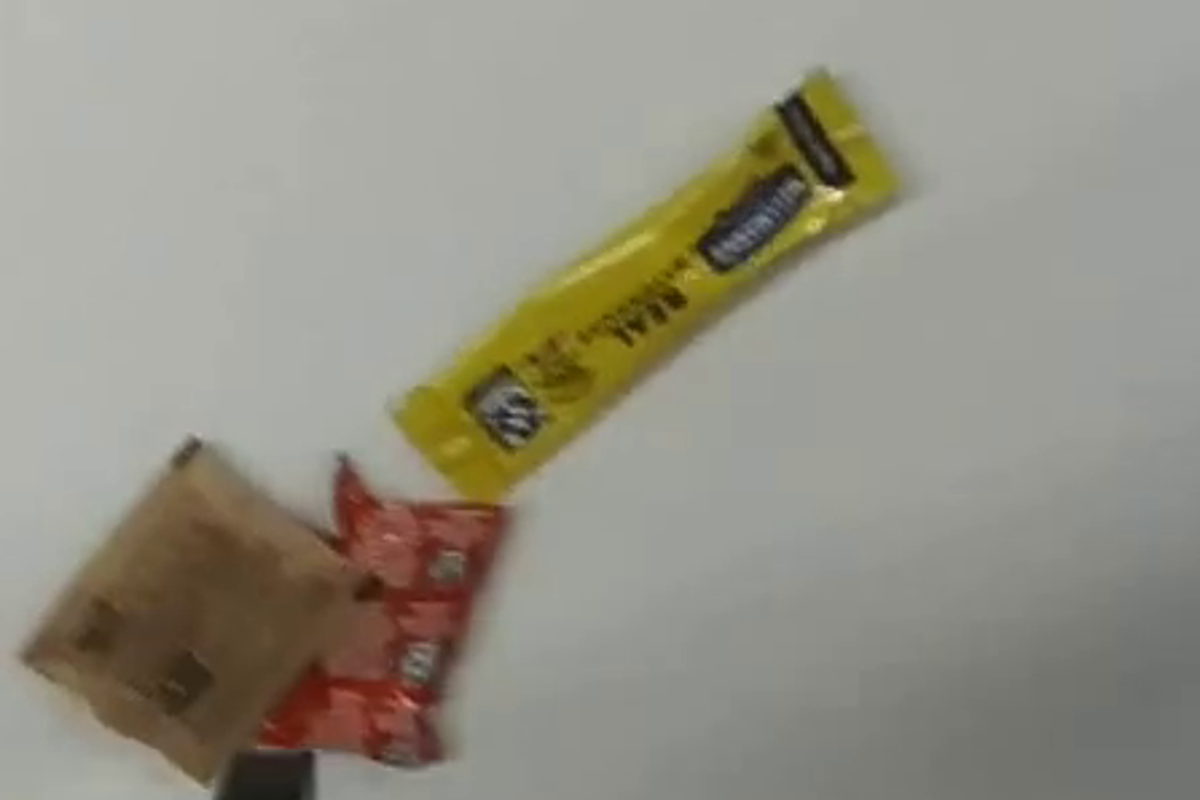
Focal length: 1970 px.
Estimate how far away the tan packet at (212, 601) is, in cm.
41.7
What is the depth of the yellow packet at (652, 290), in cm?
38.9
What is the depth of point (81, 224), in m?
0.376
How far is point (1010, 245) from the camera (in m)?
0.406
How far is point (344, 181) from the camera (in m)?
0.380
